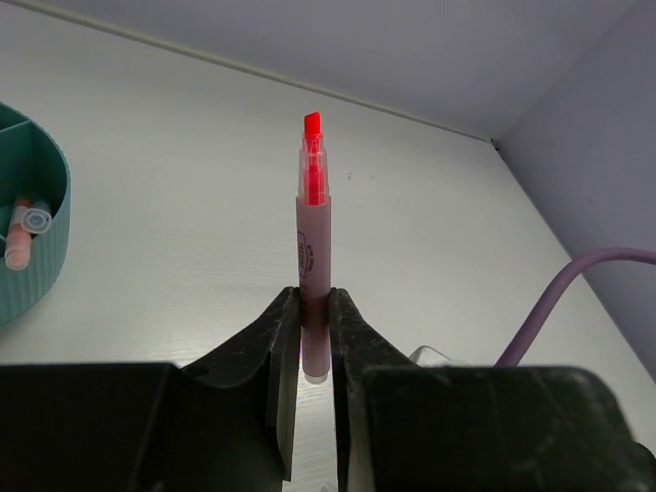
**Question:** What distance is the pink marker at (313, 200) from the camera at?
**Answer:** Approx. 12.2 centimetres

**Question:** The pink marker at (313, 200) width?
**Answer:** Approx. 1.0 centimetres

